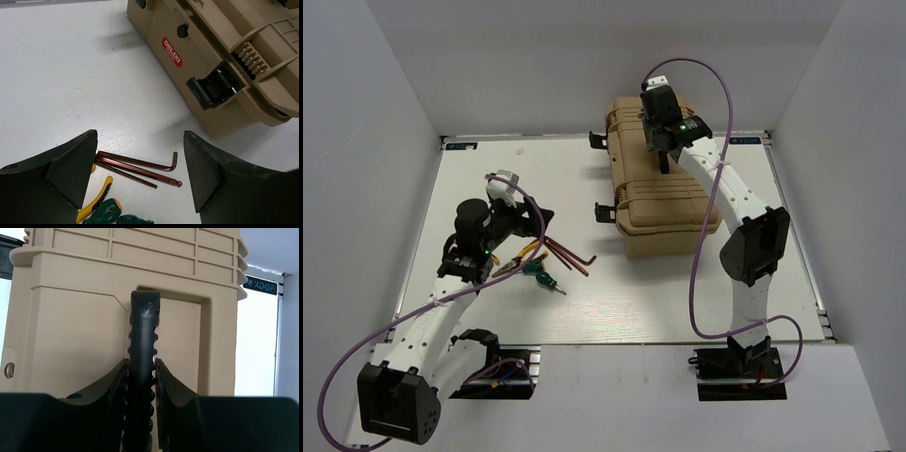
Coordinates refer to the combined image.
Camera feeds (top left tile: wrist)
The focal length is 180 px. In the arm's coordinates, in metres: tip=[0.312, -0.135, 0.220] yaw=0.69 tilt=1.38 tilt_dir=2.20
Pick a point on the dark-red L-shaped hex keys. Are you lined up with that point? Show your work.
Dark-red L-shaped hex keys: pixel (140, 164)
Where the gripper would land if it went straight down: (111, 175)
Offset right in the picture ≈ 0.053 m
Offset up in the picture ≈ 0.021 m
Picture right, in the arm's axes = (cos(yaw), sin(yaw)) = (cos(0.69), sin(0.69)) = (0.771, 0.637)
Picture up, in the arm's axes = (-sin(yaw), cos(yaw)) = (-0.637, 0.771)
Move = offset right · picture right + offset up · picture up = 0.053 · (0.771, 0.637) + 0.021 · (-0.637, 0.771) = (0.027, 0.050) m
Goal = tip + move = (0.312, -0.135) + (0.027, 0.050) = (0.339, -0.085) m
Length of the move = √(0.027² + 0.050²) = 0.057 m
Lined up (within 0.02 m)? 0.057 ≥ 0.02, so no
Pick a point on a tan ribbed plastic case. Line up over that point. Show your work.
Tan ribbed plastic case: pixel (205, 42)
Where the gripper would land if it went straight down: (111, 175)
Offset right in the picture ≈ 0.107 m
Offset up in the picture ≈ 0.169 m
Picture right, in the arm's axes = (cos(yaw), sin(yaw)) = (cos(0.69), sin(0.69)) = (0.771, 0.637)
Picture up, in the arm's axes = (-sin(yaw), cos(yaw)) = (-0.637, 0.771)
Move = offset right · picture right + offset up · picture up = 0.107 · (0.771, 0.637) + 0.169 · (-0.637, 0.771) = (-0.025, 0.198) m
Goal = tip + move = (0.312, -0.135) + (-0.025, 0.198) = (0.287, 0.063) m
Length of the move = √((-0.025)² + 0.198²) = 0.200 m
Already lined up (within 0.02 m)? 0.200 ≥ 0.02, so no
